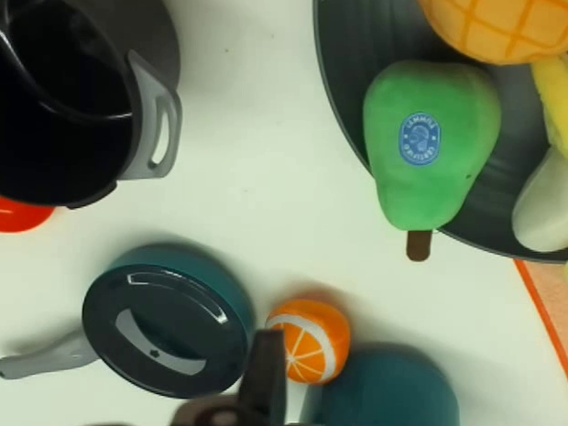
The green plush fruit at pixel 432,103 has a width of 59 millimetres.
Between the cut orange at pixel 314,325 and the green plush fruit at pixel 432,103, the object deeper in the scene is the cut orange.
